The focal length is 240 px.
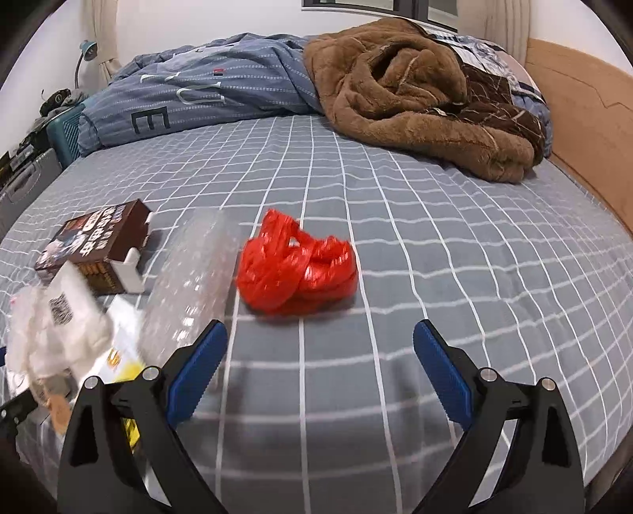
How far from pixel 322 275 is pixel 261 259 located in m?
0.04

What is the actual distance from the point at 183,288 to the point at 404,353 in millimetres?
153

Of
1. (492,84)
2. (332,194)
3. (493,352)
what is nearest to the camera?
(493,352)

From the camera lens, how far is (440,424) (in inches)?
4.49

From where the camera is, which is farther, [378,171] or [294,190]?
[378,171]

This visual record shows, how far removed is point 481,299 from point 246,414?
8.18 inches

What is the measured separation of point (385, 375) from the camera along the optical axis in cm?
14.1

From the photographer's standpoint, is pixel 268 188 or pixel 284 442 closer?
pixel 284 442

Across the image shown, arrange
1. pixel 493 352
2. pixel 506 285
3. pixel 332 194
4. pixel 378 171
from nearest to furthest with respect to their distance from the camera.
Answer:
pixel 493 352
pixel 506 285
pixel 332 194
pixel 378 171

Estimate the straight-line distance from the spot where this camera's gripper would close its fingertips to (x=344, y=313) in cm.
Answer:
4.9

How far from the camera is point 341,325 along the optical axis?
6.61 inches

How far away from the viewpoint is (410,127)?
1.278 ft

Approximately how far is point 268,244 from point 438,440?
16.0cm

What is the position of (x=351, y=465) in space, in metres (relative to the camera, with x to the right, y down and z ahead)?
(0.016, 0.115, 0.098)

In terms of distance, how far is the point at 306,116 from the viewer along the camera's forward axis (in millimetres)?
611

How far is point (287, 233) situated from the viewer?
0.14 metres

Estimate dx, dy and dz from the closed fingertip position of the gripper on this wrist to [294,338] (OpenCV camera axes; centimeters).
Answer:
(-2.0, 1.9, 3.1)

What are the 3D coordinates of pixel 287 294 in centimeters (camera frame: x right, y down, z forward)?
(-2.0, 2.1, 13.9)

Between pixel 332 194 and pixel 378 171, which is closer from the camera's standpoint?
pixel 332 194

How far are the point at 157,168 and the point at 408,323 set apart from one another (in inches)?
20.10

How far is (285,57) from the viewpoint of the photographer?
507mm

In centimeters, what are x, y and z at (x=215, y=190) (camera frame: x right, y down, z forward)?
(-14.6, -9.3, 30.3)

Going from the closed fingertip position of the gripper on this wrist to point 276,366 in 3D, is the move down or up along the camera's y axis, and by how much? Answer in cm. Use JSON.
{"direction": "down", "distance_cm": 3.4}

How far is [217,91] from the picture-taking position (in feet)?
1.70

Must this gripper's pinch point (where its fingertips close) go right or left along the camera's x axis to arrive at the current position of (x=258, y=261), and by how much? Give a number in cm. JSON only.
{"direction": "left", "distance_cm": 3.8}

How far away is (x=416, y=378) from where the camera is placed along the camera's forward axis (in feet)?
0.46

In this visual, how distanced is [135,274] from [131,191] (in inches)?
10.73
